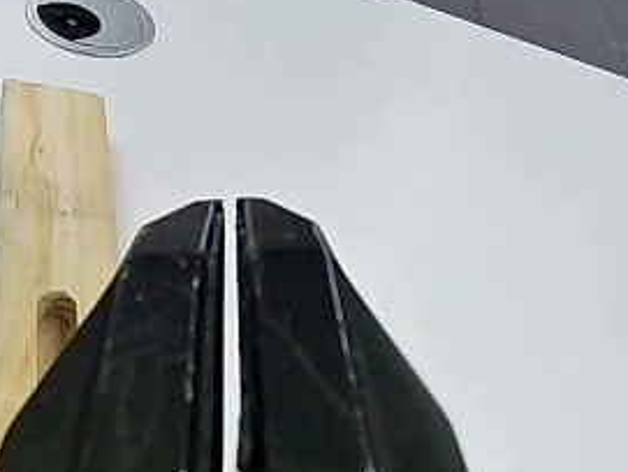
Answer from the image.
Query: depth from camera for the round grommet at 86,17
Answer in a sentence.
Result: Along the camera's viewing axis, the round grommet at 86,17 is 0.310 m out.
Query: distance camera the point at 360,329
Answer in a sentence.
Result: From the lens, the point at 360,329 is about 0.070 m away.
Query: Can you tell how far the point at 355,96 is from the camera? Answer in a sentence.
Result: From the viewpoint of this photo, the point at 355,96 is 0.336 m away.
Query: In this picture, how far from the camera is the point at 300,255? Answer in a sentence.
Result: Along the camera's viewing axis, the point at 300,255 is 0.078 m out.
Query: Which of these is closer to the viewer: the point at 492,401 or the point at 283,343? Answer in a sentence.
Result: Comparing the point at 492,401 and the point at 283,343, the smaller distance from the camera belongs to the point at 283,343.
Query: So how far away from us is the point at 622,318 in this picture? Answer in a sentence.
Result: Along the camera's viewing axis, the point at 622,318 is 0.293 m out.
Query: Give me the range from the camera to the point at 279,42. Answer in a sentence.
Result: In camera coordinates, the point at 279,42 has a depth of 0.346 m.
